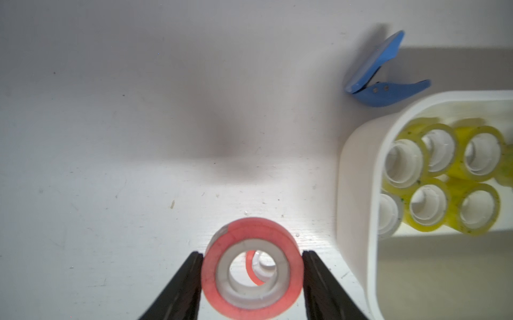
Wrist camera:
lateral correction for the blue clip at column 383, row 94	right by 0.109 m
the tape at column 239, row 301 L-R distance from jaws	left by 0.007 m
the speckled yellow roll at column 426, row 204 distance (gripper tips)	0.189 m
the blue clip at column 383, row 94 forward offset from the jaw tips along the tool axis	0.094 m
TCP vertical move in camera frame for the blue clip at column 383, row 94	up
